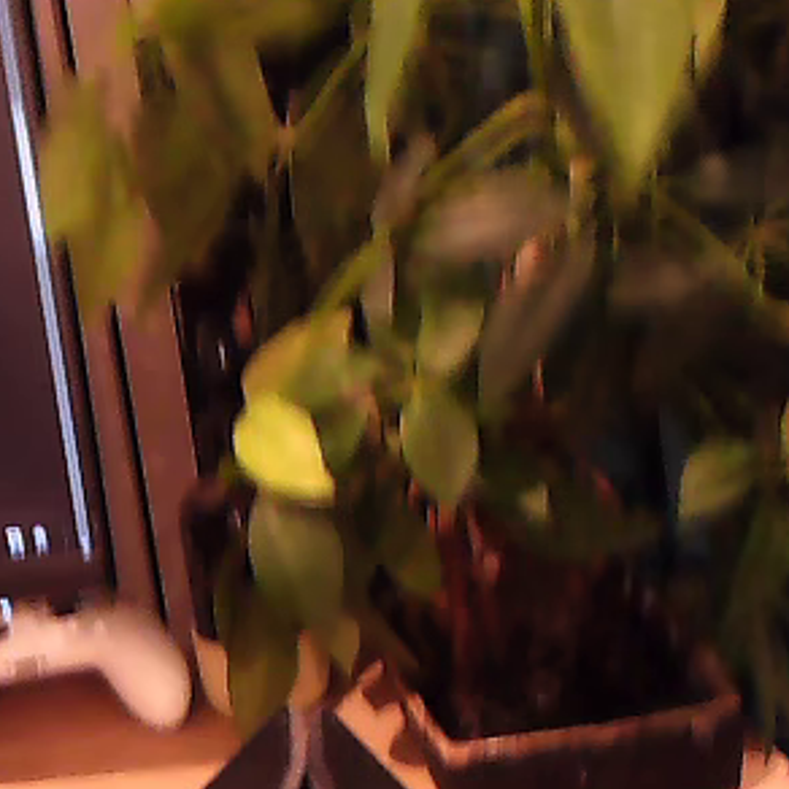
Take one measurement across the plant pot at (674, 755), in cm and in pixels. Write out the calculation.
True size ≈ 12.2 cm
Edges: (428, 762), (741, 722)
Size in the image = √((741 − 428)² + (762 − 722)²) = 316 px
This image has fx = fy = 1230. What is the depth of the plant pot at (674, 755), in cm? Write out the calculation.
Distance = focal length × true size ÷ size in the image = 1230 × 12.2 ÷ 316 = 47.5 cm
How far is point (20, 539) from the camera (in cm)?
48.4
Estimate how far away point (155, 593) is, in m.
0.648
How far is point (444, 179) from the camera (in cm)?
44.3
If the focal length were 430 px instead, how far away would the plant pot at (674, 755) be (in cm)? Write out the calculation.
Distance = focal length × true size ÷ size in the image = 430 × 12.2 ÷ 316 = 16.6 cm
